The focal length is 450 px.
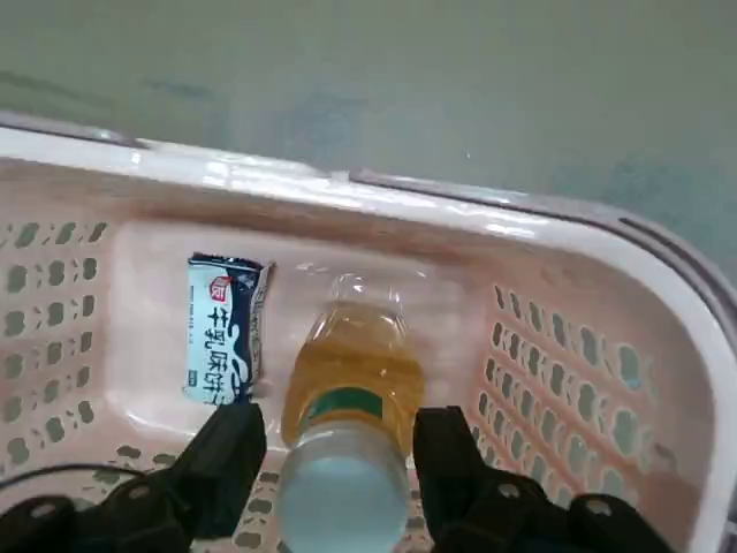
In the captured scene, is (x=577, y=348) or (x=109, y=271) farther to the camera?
(x=109, y=271)

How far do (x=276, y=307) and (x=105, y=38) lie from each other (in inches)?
7.43

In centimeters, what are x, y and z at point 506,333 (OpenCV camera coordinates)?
(7.5, 2.9, 24.8)

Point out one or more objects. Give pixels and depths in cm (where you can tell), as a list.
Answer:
- bottle (347, 381)
- packet (221, 347): 26.2 cm

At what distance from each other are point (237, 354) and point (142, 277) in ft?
0.264

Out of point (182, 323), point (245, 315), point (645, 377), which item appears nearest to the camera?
point (645, 377)

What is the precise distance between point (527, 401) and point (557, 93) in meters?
0.182

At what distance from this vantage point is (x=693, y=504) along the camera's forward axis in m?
0.118

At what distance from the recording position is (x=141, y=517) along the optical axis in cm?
8.7

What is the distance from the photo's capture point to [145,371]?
0.936ft

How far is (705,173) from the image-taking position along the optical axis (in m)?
0.274

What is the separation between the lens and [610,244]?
108 millimetres

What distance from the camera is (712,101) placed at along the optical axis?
0.877 ft

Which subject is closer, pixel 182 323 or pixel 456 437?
pixel 456 437

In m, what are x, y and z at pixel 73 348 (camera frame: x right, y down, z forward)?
(-0.171, 0.039, 0.253)

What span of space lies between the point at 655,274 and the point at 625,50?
22.1 centimetres

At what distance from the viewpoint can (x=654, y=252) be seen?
0.108 m

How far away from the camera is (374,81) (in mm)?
265
